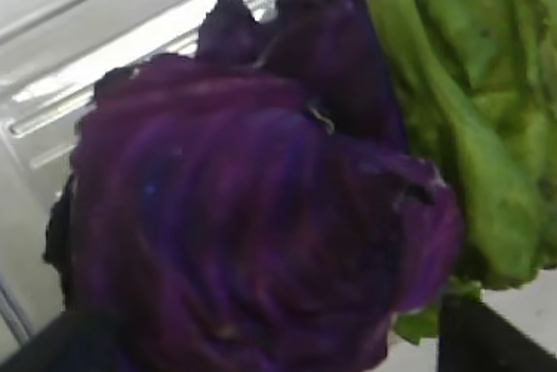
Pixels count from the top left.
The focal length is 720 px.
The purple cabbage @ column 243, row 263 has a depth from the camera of 7 inches.
